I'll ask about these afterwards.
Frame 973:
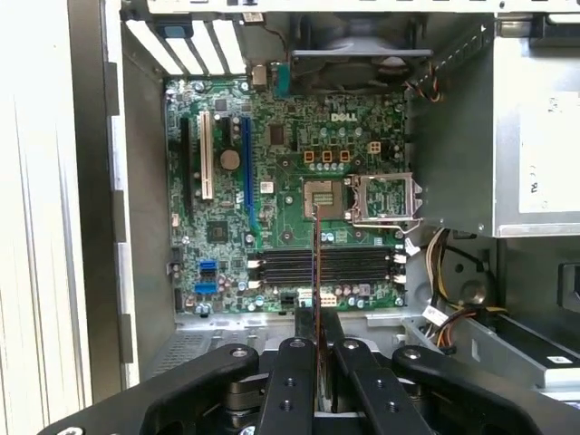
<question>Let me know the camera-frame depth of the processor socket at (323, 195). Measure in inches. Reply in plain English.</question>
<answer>It's 14.6 inches away.</answer>
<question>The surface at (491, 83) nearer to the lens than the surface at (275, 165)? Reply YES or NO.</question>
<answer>YES.</answer>
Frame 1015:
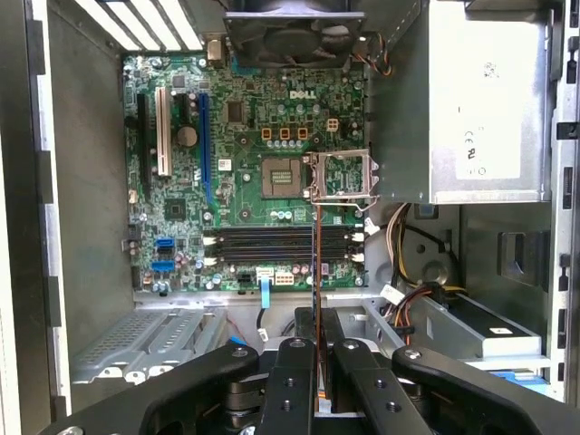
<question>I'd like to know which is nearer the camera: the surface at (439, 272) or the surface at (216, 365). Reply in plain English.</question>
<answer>The surface at (216, 365).</answer>
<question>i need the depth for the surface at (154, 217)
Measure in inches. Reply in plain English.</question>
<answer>I'd say 14.5 inches.</answer>
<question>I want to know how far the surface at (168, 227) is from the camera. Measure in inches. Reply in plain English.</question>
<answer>It's roughly 14.6 inches from the lens.</answer>
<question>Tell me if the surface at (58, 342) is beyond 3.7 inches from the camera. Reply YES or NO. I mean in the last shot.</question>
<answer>YES.</answer>
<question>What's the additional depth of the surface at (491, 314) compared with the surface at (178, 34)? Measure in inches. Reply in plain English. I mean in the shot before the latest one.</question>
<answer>The surface at (491, 314) is farther by 4.4 inches.</answer>
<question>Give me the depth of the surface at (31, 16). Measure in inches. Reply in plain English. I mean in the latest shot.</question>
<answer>Around 8.1 inches.</answer>
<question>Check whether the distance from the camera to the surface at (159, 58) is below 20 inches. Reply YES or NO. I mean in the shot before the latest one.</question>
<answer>YES.</answer>
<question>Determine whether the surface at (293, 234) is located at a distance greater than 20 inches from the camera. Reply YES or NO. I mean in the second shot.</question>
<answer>NO.</answer>
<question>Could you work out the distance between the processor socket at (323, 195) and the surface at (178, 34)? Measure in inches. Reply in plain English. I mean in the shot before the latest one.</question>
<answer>approx 7.8 inches</answer>
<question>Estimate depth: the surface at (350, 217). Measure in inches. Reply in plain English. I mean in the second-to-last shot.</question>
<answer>Its depth is about 14.7 inches.</answer>
